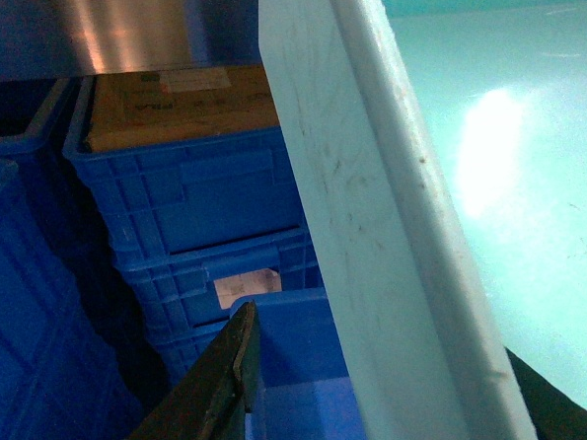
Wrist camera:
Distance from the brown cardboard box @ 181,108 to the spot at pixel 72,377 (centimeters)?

34.4 centimeters

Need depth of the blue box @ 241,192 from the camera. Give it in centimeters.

48.1 centimeters

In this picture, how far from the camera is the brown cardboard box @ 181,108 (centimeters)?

51.9 centimeters

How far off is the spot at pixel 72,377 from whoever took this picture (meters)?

0.454 meters

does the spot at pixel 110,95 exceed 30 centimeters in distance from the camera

yes

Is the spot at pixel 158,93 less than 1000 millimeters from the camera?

yes

